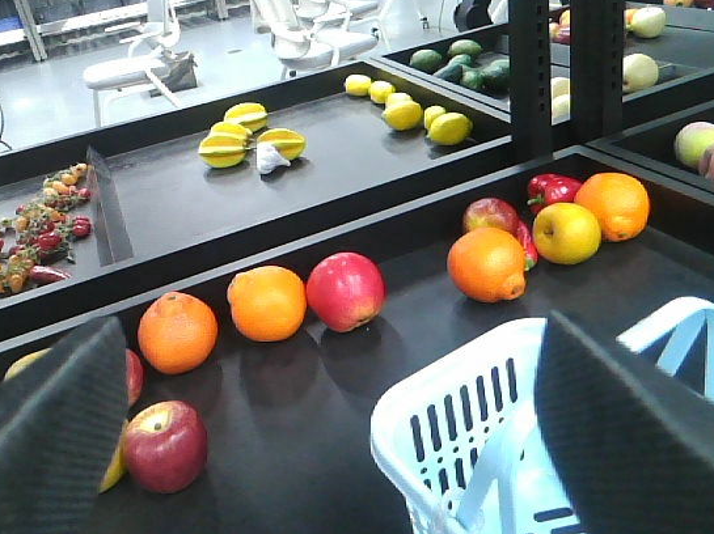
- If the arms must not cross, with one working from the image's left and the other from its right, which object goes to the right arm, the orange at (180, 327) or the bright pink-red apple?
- the bright pink-red apple
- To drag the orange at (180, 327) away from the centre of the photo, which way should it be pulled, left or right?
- left
